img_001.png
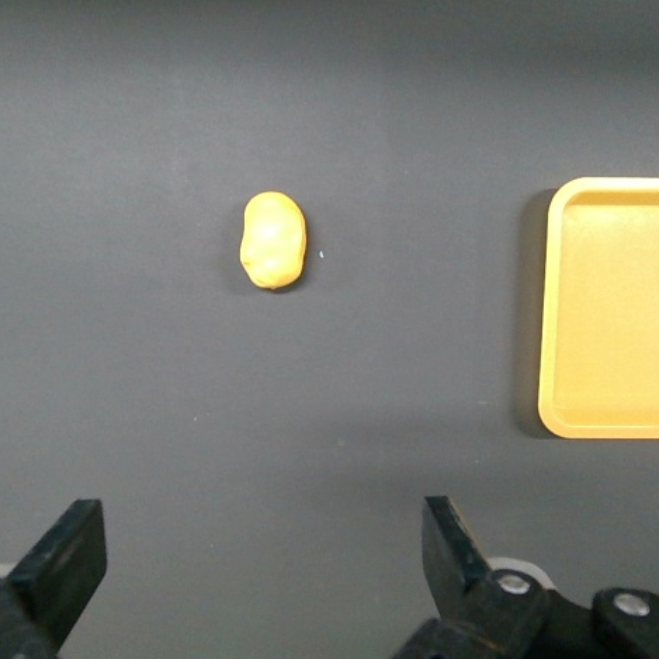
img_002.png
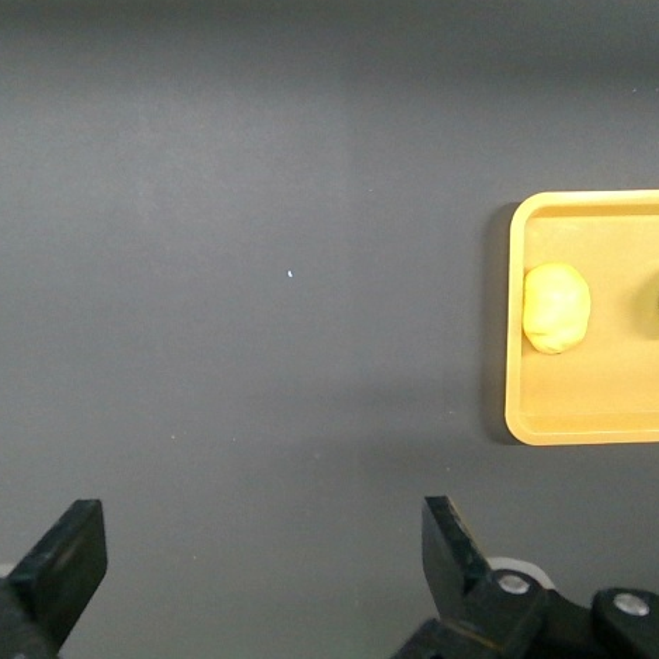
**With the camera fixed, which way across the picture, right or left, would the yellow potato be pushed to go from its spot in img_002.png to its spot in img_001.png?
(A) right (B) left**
B

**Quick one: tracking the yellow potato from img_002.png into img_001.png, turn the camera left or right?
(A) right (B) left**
B

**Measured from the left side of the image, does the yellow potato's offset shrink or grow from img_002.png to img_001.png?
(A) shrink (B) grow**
A

